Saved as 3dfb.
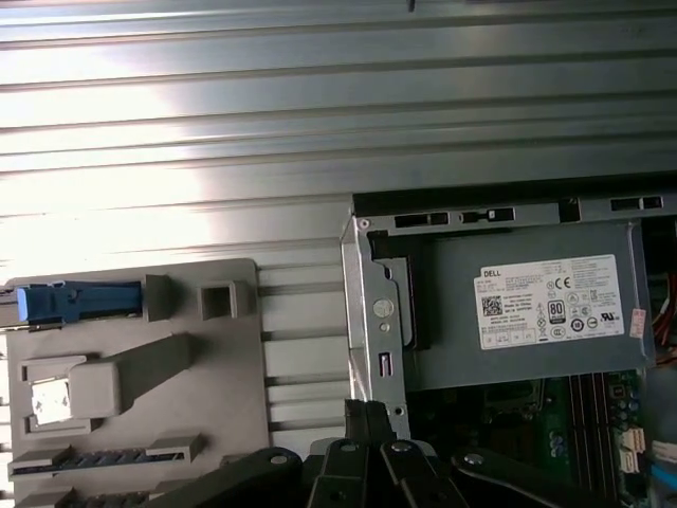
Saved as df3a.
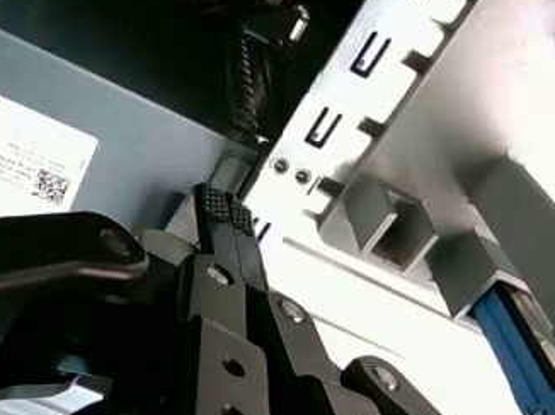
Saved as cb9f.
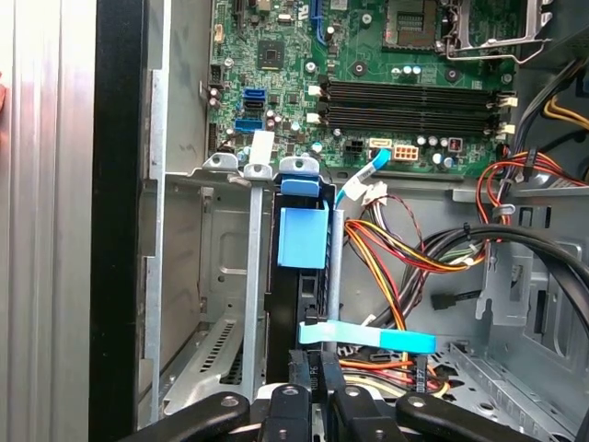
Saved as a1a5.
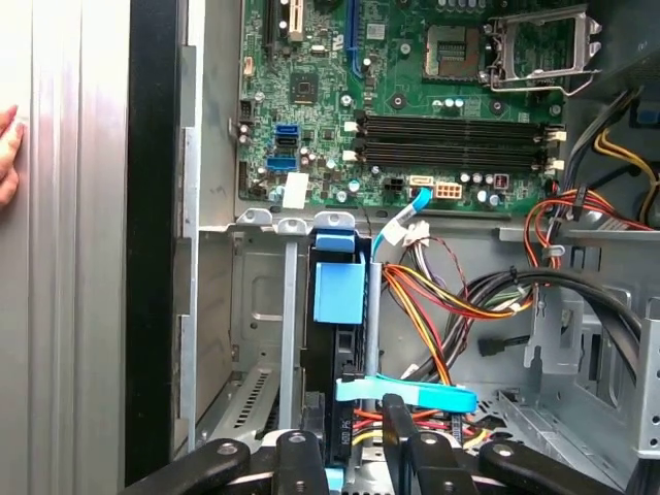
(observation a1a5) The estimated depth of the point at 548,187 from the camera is 304 mm.
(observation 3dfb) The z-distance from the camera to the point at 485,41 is 390 mm.
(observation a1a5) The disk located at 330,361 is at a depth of 182 mm.
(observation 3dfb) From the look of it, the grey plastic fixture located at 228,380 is 362 mm from the camera.
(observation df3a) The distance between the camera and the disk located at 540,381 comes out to 321 mm.
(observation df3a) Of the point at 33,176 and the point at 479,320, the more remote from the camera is the point at 479,320.
